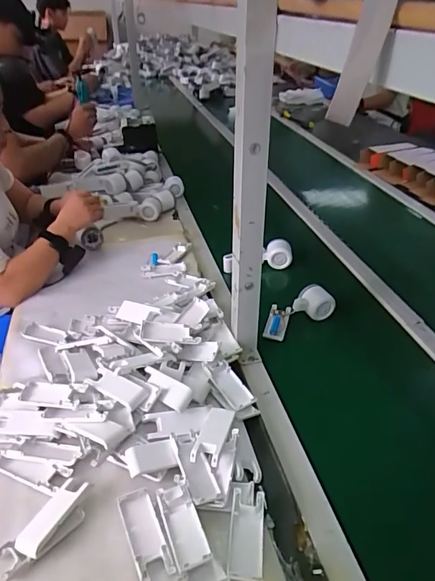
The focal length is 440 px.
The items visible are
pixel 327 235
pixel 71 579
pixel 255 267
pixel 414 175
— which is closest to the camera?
pixel 71 579

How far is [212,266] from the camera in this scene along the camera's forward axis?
104.4cm

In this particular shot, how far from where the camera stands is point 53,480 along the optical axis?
23.02 inches

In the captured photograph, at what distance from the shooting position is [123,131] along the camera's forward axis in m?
1.584

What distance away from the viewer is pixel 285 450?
64.1cm

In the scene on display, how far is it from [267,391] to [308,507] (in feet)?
0.637

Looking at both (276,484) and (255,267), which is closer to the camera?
(276,484)

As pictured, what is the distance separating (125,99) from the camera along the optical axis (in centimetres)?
230.2

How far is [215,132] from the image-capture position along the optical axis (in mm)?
2025

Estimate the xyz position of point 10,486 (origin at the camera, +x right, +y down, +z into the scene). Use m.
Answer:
(-0.273, 0.256, 0.577)

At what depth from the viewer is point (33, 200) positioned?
1.142 m

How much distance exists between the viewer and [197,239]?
114.1 centimetres

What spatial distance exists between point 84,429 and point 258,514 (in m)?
0.253

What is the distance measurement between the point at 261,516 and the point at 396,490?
299 mm

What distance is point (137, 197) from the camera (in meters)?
1.256

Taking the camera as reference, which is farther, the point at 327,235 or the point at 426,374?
the point at 327,235

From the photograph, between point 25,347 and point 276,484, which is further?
point 25,347

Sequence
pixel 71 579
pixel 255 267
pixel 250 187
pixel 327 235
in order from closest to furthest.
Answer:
1. pixel 71 579
2. pixel 250 187
3. pixel 255 267
4. pixel 327 235

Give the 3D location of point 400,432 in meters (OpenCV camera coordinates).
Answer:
(0.314, 0.244, 0.773)

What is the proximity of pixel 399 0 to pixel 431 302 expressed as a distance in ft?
3.184

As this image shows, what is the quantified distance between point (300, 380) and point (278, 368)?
0.154 ft

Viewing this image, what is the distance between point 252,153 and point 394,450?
1.788ft

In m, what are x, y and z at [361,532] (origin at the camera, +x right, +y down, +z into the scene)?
(0.226, 0.379, 0.706)
